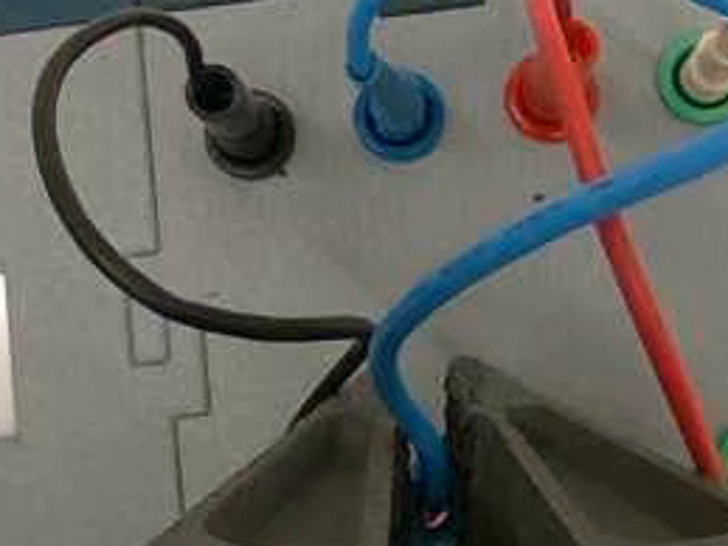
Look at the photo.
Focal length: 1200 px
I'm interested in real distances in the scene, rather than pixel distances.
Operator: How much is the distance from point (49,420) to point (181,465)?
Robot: 2.2 cm.
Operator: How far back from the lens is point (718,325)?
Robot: 17.7 cm.
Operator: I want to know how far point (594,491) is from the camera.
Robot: 10.1 cm.
